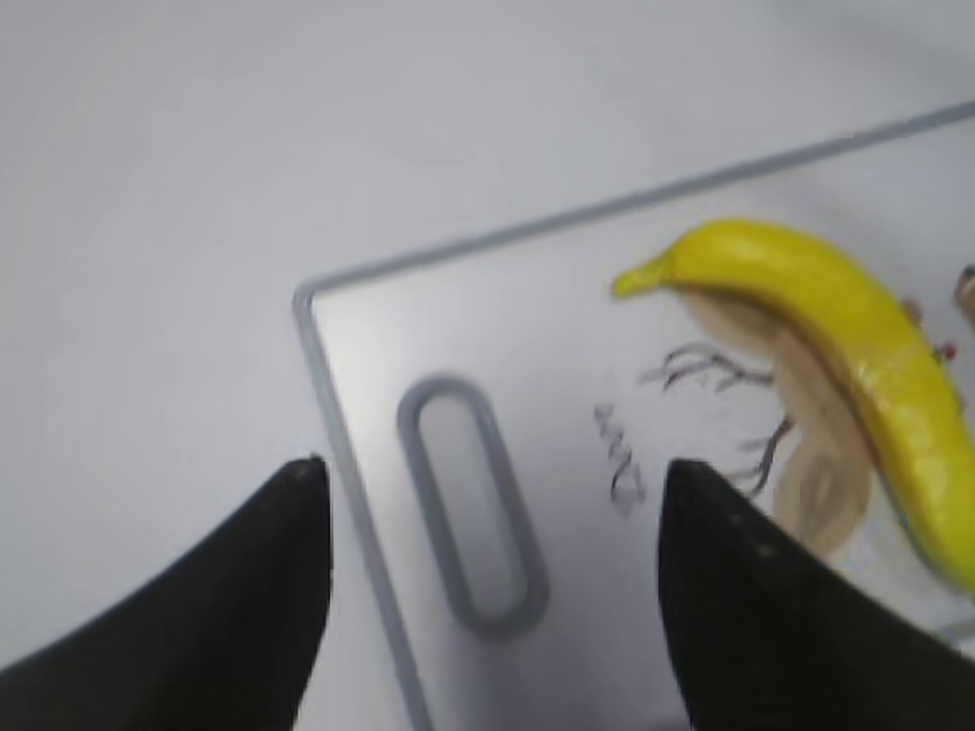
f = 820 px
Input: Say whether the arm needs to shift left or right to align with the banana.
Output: right
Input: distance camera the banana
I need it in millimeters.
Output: 330 millimeters
